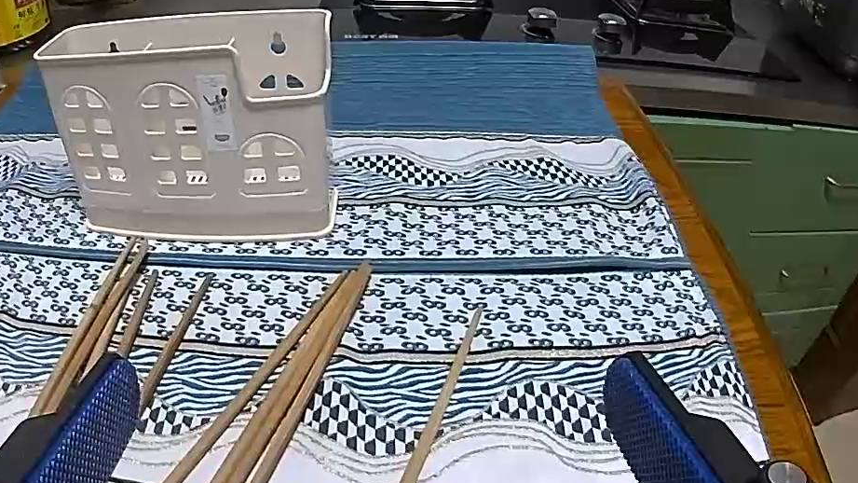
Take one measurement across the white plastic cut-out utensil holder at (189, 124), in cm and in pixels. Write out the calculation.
True size ~ 15.5 cm
Edges: (180, 16), (190, 239)
Apparent size = sqrt((190 - 180)**2 + (239 - 16)**2) = 223 px
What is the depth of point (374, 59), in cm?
58.9
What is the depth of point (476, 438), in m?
0.275
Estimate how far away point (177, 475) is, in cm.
25.3
